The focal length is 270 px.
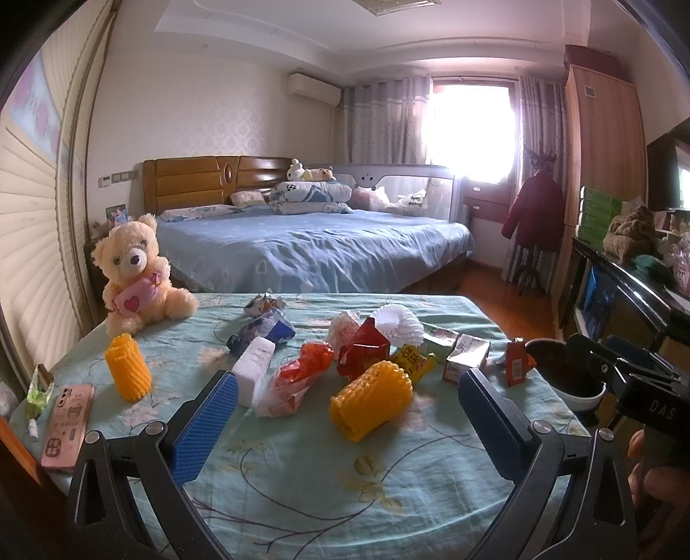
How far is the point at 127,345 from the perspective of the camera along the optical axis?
234 millimetres

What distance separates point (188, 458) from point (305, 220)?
1566 mm

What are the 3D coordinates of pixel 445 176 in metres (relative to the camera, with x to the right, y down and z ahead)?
(0.772, -0.957, 1.893)

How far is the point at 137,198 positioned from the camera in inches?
62.85

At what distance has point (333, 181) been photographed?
6.530ft

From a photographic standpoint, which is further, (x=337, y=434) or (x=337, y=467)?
(x=337, y=434)

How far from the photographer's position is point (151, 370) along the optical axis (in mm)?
295

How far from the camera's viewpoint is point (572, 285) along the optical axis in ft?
3.48

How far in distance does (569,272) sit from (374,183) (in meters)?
1.81

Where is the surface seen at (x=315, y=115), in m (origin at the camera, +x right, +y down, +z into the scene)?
(-0.430, -2.305, 2.823)

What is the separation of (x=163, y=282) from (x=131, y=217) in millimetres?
1984

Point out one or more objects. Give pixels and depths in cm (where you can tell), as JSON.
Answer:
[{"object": "floral cloth", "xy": [302, 487], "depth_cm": 18.5}, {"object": "red bag", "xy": [364, 351], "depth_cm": 29.2}, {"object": "dark cabinet", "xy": [625, 302]}, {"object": "yellow foam net", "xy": [370, 399]}, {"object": "teddy bear", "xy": [138, 276], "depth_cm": 35.1}, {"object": "red-and-white wrapper", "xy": [297, 379], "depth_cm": 27.6}]

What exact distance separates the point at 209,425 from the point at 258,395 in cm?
22.2

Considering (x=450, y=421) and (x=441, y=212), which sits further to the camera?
(x=441, y=212)

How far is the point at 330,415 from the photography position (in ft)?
0.89

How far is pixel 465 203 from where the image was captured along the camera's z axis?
8.161 feet

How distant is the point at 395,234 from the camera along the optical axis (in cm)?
108.7

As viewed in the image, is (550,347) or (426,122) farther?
(426,122)
